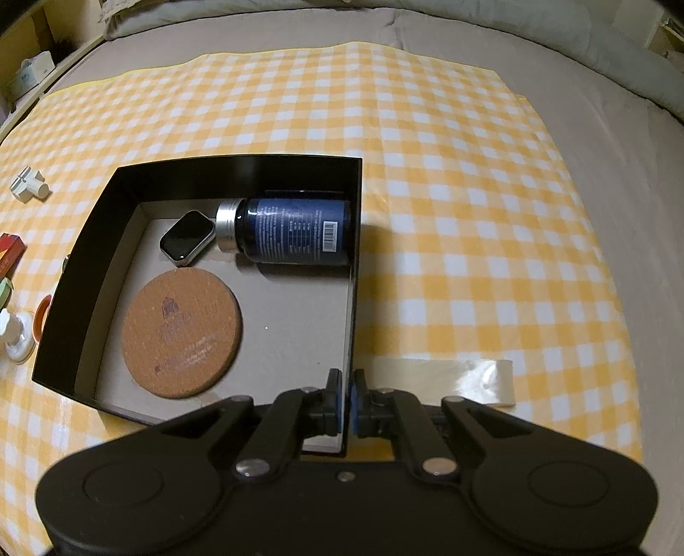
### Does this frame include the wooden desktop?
No

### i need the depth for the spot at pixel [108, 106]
0.332m

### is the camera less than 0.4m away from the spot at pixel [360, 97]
Yes

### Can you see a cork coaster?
Yes

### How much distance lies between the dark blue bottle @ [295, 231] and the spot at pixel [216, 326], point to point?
0.078m

